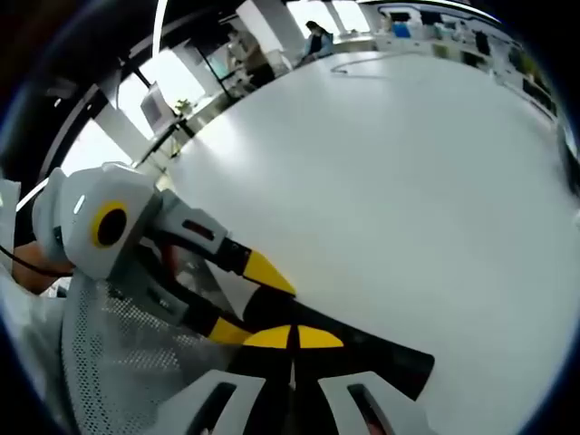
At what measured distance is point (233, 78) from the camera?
59.88 inches

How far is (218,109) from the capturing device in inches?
68.59

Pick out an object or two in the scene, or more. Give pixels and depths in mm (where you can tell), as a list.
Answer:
- table (381, 180): 184 mm
- remote control (381, 359)

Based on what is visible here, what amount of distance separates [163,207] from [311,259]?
0.130m

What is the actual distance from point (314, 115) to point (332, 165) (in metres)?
0.175

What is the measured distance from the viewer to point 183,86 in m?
1.964

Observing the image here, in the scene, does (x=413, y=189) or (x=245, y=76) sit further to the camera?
(x=245, y=76)

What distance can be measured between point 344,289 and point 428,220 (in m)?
0.098

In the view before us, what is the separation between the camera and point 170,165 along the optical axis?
0.621 meters

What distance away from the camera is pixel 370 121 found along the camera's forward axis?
0.246 m

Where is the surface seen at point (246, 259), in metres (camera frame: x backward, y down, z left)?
(-0.140, 0.019, 0.034)

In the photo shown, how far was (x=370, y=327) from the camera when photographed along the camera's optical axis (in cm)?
12.2

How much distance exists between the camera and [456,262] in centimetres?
11.2

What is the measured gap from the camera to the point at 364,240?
0.160 meters

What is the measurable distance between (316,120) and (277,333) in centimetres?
34.2

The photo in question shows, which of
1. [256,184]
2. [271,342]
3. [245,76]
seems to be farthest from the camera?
[245,76]

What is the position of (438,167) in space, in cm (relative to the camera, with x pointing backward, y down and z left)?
(-16.0, -7.5, -16.4)

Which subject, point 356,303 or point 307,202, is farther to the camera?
point 307,202
